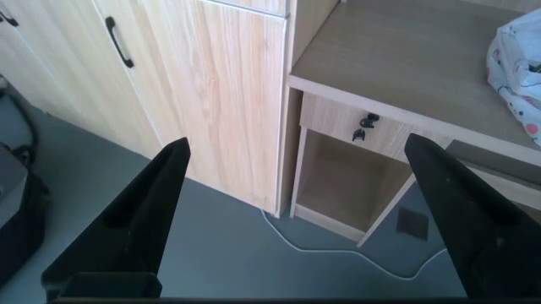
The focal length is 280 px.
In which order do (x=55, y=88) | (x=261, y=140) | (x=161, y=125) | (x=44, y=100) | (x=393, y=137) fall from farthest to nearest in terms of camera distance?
(x=44, y=100)
(x=55, y=88)
(x=161, y=125)
(x=261, y=140)
(x=393, y=137)

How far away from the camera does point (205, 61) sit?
0.579 metres

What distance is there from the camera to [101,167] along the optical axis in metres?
1.203

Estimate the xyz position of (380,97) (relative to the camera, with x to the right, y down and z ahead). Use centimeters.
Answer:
(19.5, -10.9, 50.2)

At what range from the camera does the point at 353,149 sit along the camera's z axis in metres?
1.117

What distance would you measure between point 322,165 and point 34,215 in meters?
1.026

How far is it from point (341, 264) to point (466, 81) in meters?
0.711

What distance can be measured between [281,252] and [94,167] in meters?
0.872

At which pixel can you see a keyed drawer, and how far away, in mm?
(364,127), 536 mm

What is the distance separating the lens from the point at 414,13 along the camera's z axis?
0.672 metres

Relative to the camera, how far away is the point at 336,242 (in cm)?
104.1

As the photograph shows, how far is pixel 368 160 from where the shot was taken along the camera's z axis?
109.3 cm

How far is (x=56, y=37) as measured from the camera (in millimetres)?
747

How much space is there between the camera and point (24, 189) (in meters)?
0.924

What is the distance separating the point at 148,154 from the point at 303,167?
0.609 metres

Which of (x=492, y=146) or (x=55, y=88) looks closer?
(x=492, y=146)

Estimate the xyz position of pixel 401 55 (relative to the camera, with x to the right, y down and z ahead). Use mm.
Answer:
(267, -212, 576)

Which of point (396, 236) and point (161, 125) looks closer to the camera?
point (161, 125)
